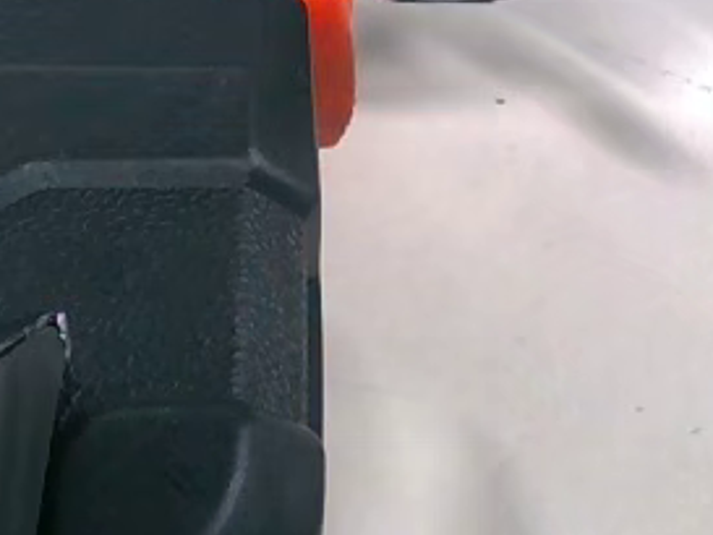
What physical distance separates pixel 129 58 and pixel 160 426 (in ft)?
0.172

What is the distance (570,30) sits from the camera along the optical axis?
0.231 m

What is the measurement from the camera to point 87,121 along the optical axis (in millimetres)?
121

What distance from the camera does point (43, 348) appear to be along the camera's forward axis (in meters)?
0.092

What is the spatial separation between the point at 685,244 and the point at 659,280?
1.2cm

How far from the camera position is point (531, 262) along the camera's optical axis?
191mm

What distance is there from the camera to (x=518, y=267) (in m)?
0.190

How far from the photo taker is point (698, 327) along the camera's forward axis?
0.619 ft

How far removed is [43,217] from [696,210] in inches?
5.43

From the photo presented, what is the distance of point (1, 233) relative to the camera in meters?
0.110

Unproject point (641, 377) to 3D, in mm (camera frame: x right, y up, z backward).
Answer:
(49, -19, -180)

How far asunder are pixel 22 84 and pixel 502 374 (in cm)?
9.3

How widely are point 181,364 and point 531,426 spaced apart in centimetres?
8.3

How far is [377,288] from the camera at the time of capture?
18.2 cm

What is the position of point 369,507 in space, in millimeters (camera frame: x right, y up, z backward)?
(2, -37, -157)

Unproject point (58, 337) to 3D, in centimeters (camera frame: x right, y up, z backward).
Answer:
(-2.9, -0.7, -9.9)

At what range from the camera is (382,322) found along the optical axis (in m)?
0.178

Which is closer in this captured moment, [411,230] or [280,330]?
[280,330]

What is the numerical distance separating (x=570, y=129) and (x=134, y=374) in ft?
0.439
